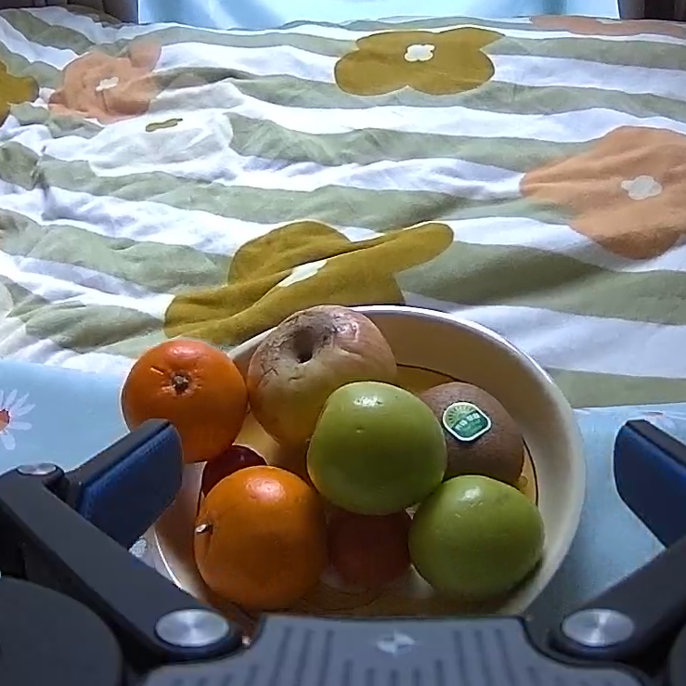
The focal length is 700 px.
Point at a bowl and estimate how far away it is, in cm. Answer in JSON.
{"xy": [437, 348], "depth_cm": 36.7}
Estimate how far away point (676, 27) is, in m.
1.182
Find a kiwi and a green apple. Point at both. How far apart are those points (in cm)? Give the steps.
Kiwi: pixel (494, 453), depth ≈ 29.3 cm
Green apple: pixel (375, 457), depth ≈ 25.4 cm
Difference across the image ≈ 5.2 cm
Depth difference = 29.3 - 25.4 = 3.9 cm
Total distance = sqrt(difference across the image^2 + depth difference^2) = sqrt(5.2^2 + 3.9^2) = 6.5 cm
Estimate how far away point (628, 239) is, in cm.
71.6
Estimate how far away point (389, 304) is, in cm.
68.0
